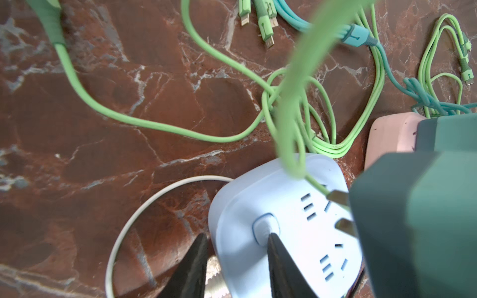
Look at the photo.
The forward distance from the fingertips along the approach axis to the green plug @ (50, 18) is 4.0 centimetres.
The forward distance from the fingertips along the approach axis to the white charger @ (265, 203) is 1.2 centimetres.
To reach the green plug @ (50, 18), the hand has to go left.
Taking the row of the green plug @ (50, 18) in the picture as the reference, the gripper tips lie below it.
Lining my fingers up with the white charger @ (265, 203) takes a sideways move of 1.7 centimetres right.
